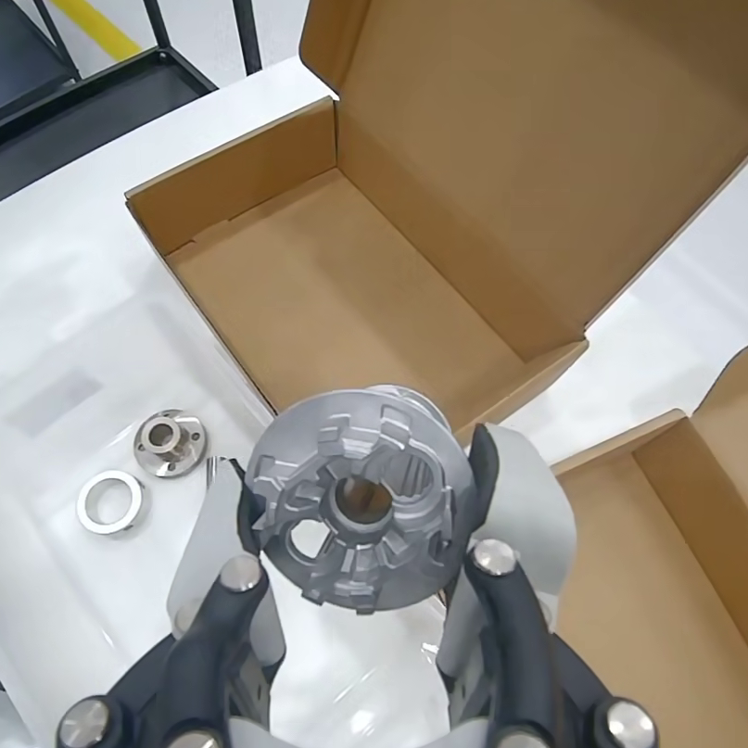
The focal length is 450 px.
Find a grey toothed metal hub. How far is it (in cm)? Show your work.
Pixel: (369, 470)
Edges: (339, 390), (388, 609)
Apparent size = sqrt((388 - 339)**2 + (609 - 390)**2) = 224 px
True size ~ 5.9 cm
Distance from the camera = focal length * true size / apparent size = 450 * 5.9 / 224 = 11.9 cm
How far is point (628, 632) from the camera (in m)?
0.32
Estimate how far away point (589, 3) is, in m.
0.23
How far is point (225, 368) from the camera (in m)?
0.37
